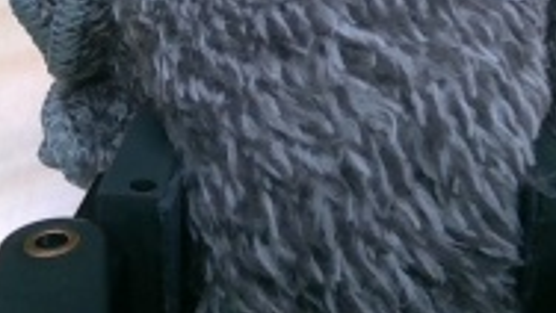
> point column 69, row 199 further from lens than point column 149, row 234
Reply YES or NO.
YES
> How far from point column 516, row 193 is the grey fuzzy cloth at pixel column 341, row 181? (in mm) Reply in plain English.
Around 21 mm, point to point.
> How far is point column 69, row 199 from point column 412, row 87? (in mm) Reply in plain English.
Close to 136 mm.
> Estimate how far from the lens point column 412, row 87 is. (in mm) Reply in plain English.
73 mm from the camera.
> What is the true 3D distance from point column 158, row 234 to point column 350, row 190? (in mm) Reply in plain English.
Roughly 22 mm.
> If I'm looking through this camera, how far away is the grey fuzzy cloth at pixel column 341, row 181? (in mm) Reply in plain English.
Somewhere near 72 mm.
